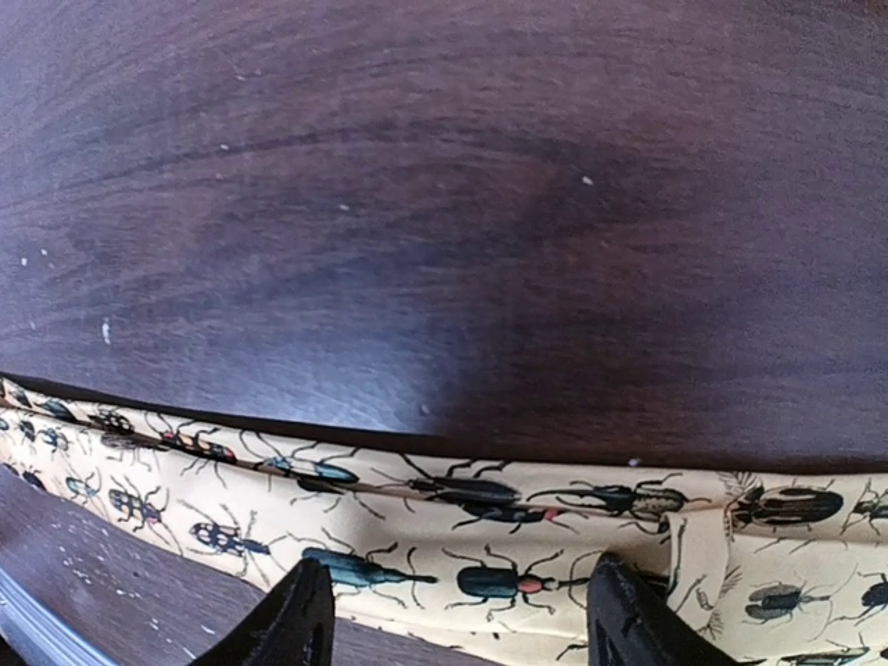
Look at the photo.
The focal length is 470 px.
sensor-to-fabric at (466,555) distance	0.092 m
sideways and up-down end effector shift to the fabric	right 0.002 m; up 0.007 m
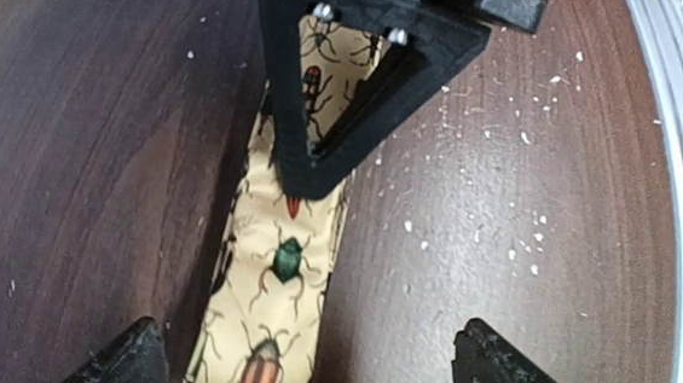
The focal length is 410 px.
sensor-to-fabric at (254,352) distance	0.109 m
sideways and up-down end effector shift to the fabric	left 0.017 m; down 0.018 m
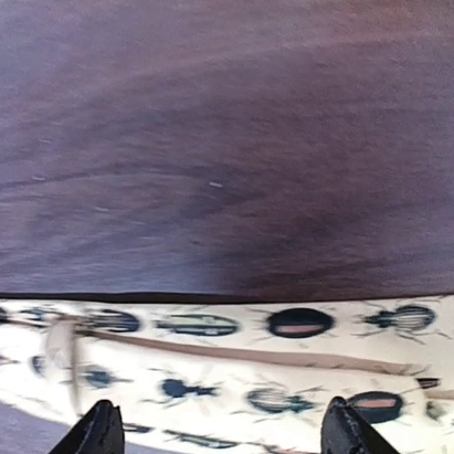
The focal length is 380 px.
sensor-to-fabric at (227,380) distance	0.127 m
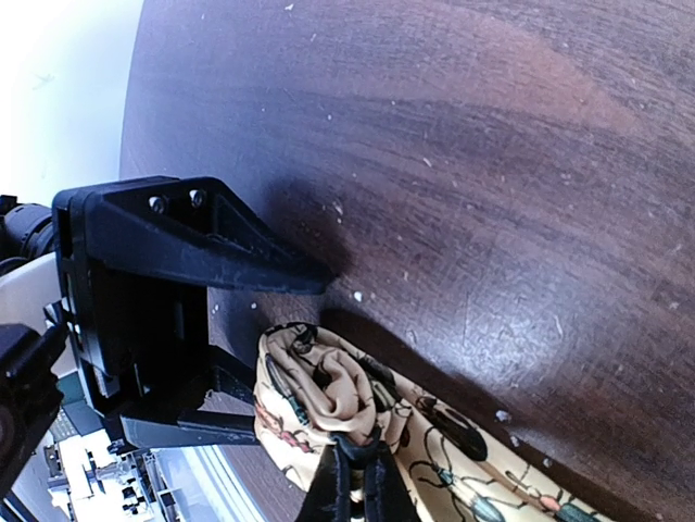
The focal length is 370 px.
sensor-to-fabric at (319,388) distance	0.098 m
